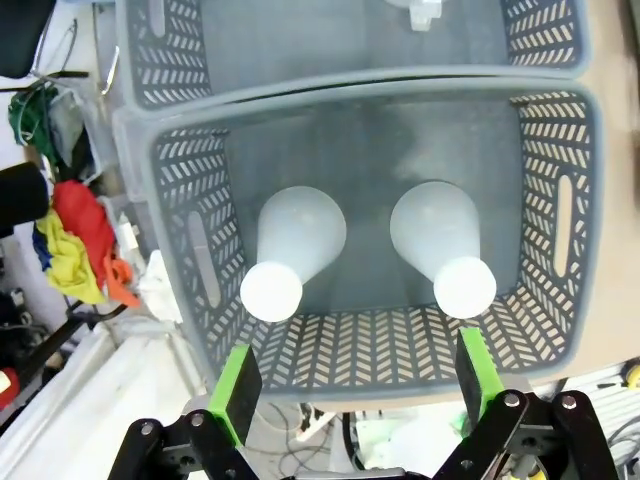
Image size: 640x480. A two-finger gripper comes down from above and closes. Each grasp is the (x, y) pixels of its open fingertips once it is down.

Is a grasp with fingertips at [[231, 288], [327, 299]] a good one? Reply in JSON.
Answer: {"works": true}

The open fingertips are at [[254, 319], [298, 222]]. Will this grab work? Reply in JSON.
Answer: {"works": true}

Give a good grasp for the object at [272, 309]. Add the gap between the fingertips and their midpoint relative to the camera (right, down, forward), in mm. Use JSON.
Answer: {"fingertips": [[250, 233], [315, 310]], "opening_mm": 71, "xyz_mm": [-27, 19, 247]}

